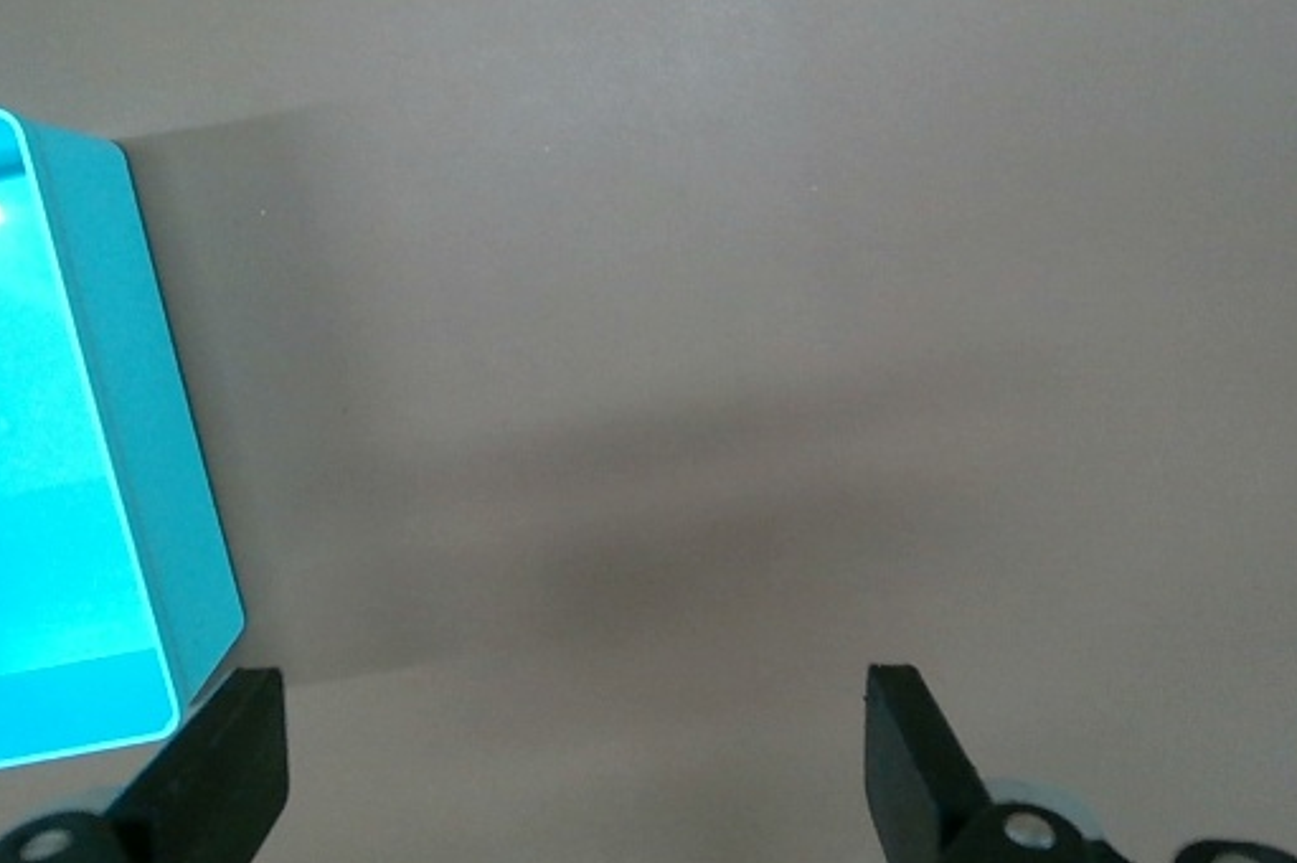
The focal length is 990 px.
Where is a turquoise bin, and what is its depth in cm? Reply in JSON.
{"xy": [34, 600], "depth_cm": 59.2}
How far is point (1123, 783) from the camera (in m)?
0.589
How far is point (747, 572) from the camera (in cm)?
57.8
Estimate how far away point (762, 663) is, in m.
0.585
